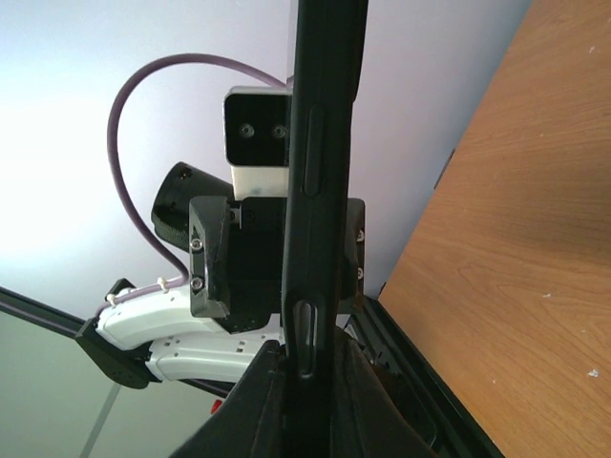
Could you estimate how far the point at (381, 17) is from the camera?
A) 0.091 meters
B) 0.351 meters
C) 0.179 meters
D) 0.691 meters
D)
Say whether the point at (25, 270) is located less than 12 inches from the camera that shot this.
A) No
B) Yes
A)
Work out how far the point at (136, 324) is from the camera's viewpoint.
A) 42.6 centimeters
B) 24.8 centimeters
A)
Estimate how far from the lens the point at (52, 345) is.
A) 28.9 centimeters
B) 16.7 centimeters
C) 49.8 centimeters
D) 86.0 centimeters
D)
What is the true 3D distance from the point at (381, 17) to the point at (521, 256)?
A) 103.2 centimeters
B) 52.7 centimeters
B)
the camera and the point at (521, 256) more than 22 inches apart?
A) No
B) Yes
A)
